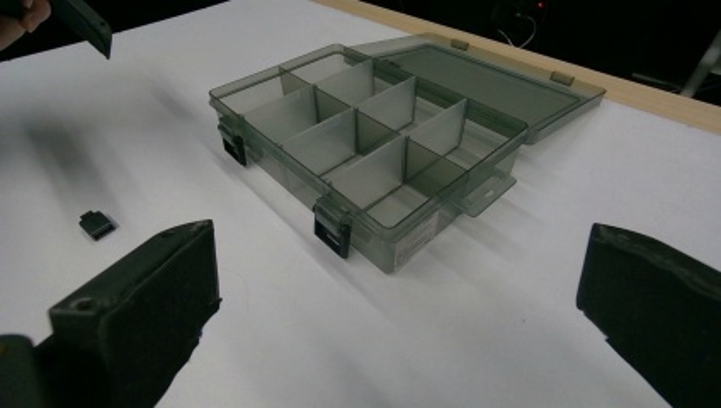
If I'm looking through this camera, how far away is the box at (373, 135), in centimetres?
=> 25.7 cm.
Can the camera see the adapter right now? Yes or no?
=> Yes.
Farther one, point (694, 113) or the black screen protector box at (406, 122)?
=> The camera can't see the black screen protector box from here.
